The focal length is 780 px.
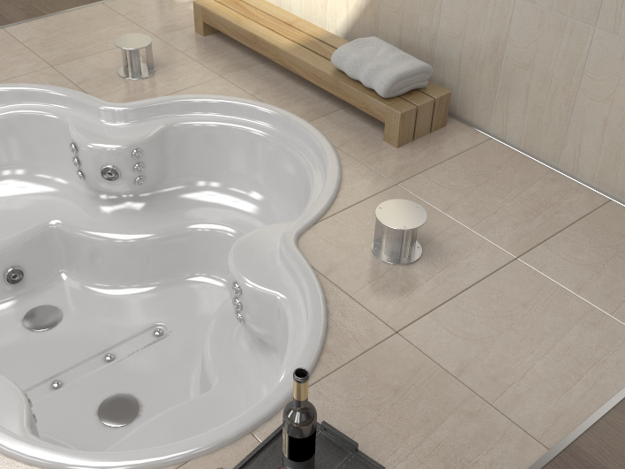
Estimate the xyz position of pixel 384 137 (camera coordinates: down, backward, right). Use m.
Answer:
(-0.35, -2.84, 0.26)

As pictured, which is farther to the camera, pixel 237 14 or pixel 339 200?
pixel 237 14

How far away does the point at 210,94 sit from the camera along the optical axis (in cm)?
305

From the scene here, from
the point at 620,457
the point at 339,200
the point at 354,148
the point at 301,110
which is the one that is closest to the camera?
the point at 620,457

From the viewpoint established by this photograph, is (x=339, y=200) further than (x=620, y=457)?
Yes

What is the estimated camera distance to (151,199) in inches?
123

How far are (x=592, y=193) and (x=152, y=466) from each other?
1.70m

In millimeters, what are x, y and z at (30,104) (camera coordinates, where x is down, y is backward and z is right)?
(-508, -3084, -1107)

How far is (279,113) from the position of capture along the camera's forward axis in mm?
2949

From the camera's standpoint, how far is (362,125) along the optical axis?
2.93 meters

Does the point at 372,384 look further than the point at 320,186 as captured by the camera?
No

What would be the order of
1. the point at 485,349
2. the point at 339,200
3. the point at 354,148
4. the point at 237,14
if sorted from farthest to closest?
the point at 237,14, the point at 354,148, the point at 339,200, the point at 485,349

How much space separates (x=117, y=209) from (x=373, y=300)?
136cm

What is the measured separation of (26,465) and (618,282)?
1.65 metres

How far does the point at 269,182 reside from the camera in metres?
3.07

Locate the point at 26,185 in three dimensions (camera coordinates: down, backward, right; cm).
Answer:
(-20, -320, -117)

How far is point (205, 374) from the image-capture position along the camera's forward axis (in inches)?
98.8

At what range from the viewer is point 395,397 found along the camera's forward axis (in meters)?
1.88

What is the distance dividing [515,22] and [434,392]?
1.37m

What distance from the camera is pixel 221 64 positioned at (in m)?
3.31

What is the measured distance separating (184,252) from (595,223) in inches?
60.7

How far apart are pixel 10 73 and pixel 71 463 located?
2.03 metres

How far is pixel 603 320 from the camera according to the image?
212 cm
